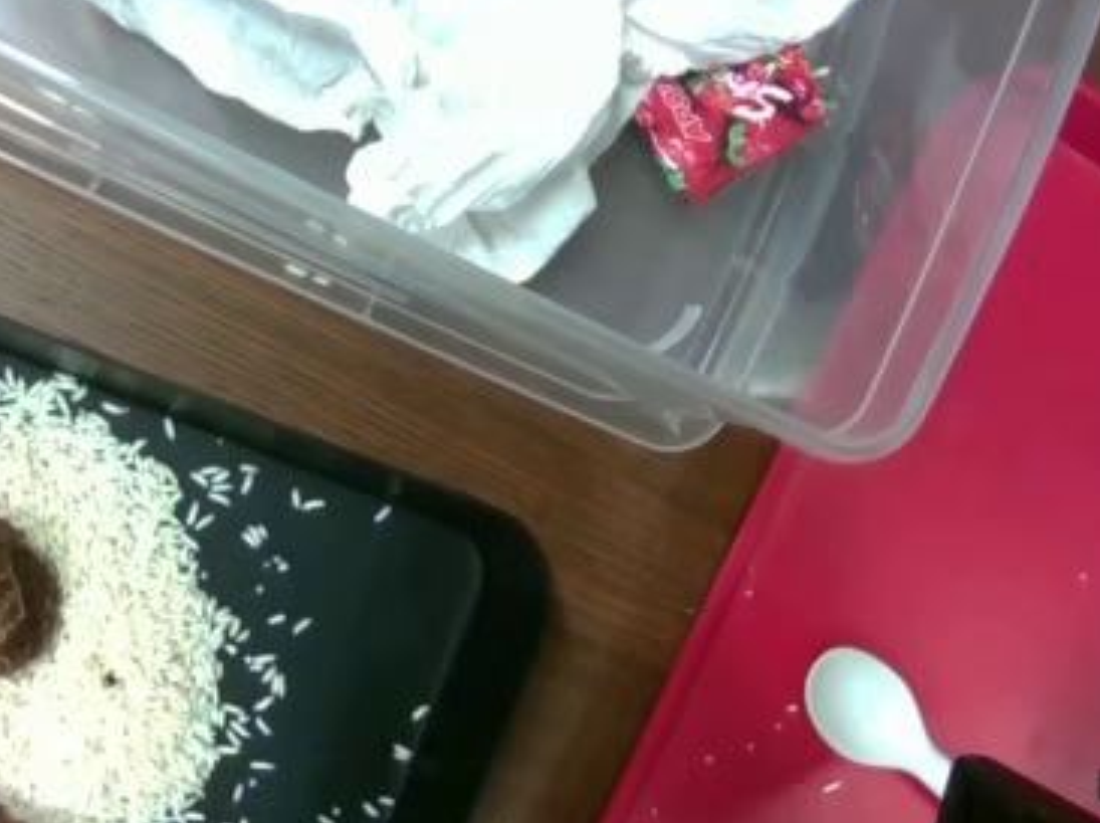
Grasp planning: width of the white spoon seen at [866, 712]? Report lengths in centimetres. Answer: I'd say 3.3 centimetres.
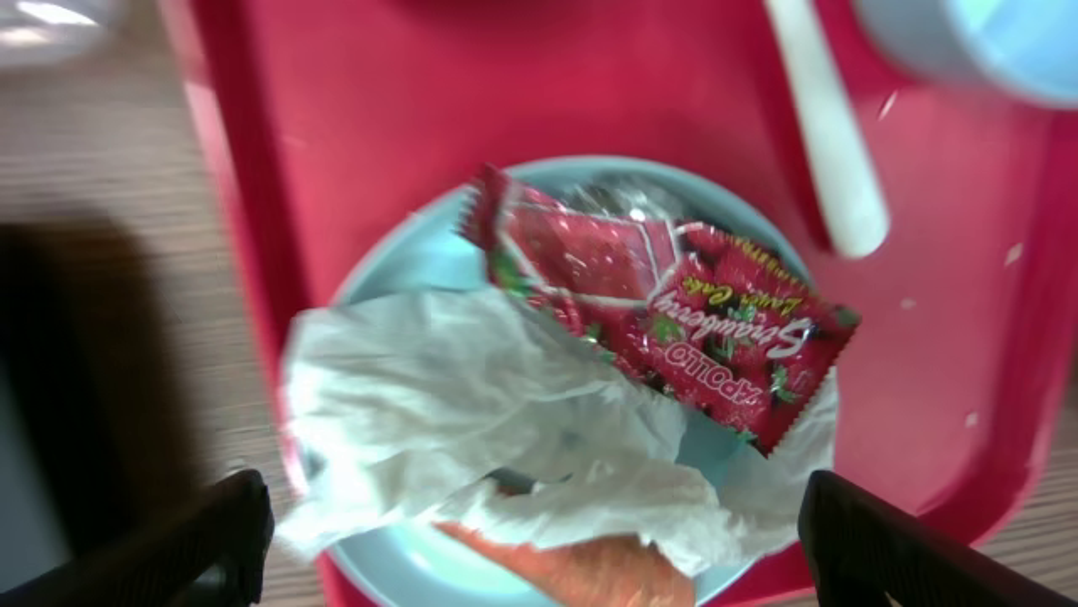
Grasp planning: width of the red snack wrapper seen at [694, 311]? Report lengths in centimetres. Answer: I'd say 4.9 centimetres.
